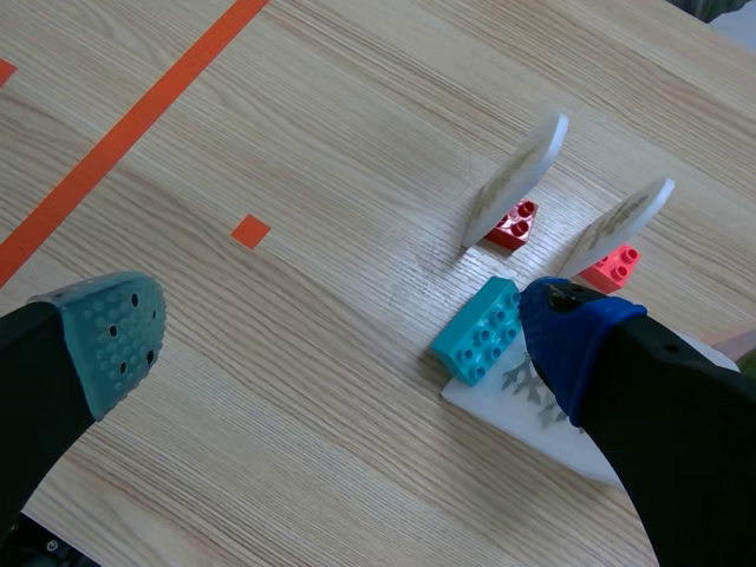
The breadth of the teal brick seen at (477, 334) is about 3.7 cm.
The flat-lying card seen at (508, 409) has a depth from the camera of 26.3 cm.
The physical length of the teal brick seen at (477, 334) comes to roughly 6.8 cm.
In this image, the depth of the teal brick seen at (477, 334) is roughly 28.4 cm.
